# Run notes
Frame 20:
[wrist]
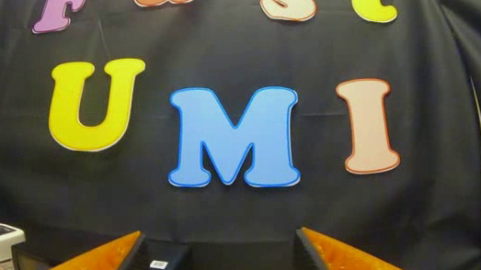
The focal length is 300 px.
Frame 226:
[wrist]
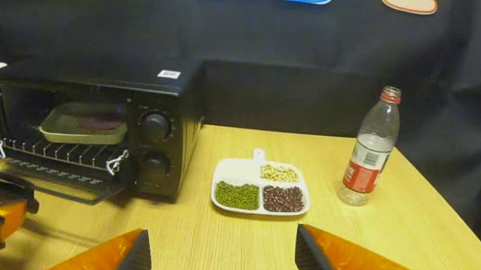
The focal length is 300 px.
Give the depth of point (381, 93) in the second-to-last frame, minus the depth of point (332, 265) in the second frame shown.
26.5 inches.
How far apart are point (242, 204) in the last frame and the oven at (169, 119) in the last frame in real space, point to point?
Approx. 7.2 inches.
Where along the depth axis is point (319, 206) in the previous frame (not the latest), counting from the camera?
Approx. 28.1 inches.
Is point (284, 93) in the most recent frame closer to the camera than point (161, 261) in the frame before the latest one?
No.
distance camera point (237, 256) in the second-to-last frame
Approx. 27.3 inches.
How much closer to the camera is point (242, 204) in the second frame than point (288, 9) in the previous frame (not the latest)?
16.7 inches.
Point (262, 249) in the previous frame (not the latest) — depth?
Approx. 27.4 inches.
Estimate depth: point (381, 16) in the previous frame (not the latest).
Approx. 33.7 inches.
